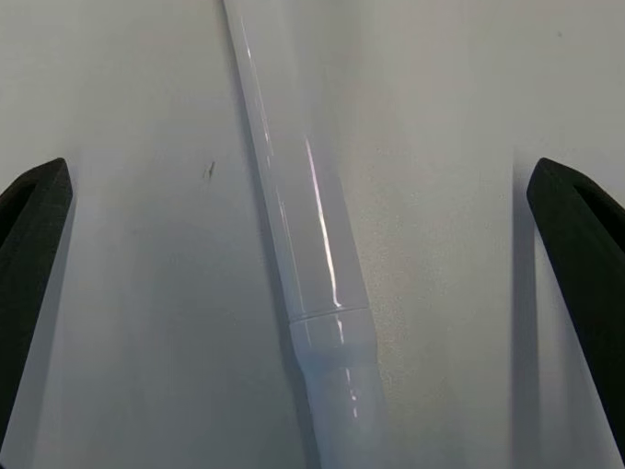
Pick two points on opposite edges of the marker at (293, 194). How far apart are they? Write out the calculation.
True span ~ 1.6 cm
Opposite edges: (264, 201), (340, 185)
Apparent span = sqrt((340 - 264)**2 + (201 - 185)**2) = 78 px
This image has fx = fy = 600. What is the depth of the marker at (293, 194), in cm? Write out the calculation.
Depth = focal length * true span / apparent span = 600 * 1.6 / 78 = 12.3 cm
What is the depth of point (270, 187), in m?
0.126
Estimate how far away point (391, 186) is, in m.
0.137
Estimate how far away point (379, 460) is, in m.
0.111
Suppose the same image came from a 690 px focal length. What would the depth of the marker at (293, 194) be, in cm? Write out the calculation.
Depth = focal length * true span / apparent span = 690 * 1.6 / 78 = 14.2 cm
